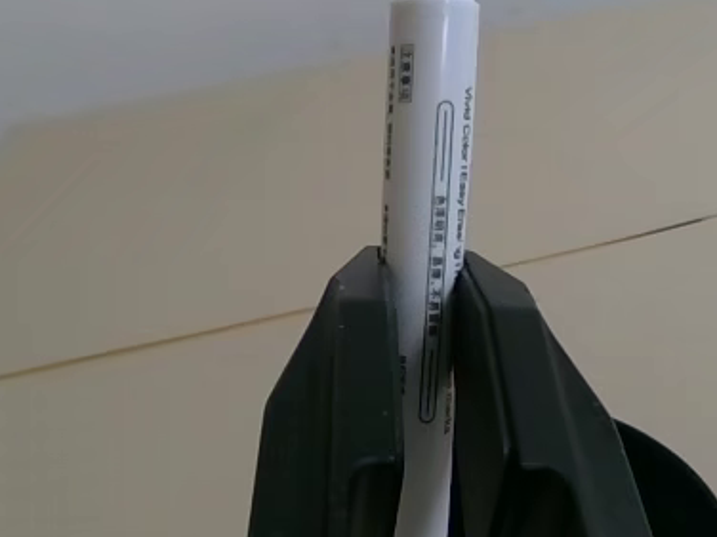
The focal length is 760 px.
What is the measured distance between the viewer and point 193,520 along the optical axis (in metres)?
0.338

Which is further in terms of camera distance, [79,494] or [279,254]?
[279,254]

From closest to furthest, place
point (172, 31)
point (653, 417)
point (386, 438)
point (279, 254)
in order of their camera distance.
point (386, 438) < point (653, 417) < point (279, 254) < point (172, 31)

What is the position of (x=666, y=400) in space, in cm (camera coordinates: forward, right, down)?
(35.7, 14.4, 6.2)

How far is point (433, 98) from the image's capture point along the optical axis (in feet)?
0.384

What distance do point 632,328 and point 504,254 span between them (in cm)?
11.1

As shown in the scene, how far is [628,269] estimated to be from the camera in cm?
46.5

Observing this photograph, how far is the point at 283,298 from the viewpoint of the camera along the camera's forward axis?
0.499 m

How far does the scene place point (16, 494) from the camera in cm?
37.2

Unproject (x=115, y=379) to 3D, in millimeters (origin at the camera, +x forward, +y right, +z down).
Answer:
(448, -146, 66)

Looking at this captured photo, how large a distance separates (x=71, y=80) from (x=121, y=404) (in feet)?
2.107

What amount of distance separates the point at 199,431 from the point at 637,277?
0.271 m

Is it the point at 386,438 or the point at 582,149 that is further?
the point at 582,149

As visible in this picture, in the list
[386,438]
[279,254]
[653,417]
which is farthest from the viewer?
[279,254]

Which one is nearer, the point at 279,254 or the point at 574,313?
the point at 574,313

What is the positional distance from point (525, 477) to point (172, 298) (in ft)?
1.521

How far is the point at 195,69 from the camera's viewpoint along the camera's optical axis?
952 millimetres

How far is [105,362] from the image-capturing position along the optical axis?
0.468 metres

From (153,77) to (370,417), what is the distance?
938 mm

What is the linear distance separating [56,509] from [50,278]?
0.265 metres

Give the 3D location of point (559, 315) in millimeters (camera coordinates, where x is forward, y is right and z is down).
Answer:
(433, 114, 26)

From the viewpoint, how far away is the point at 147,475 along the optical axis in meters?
0.369

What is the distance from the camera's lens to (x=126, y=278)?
0.561m
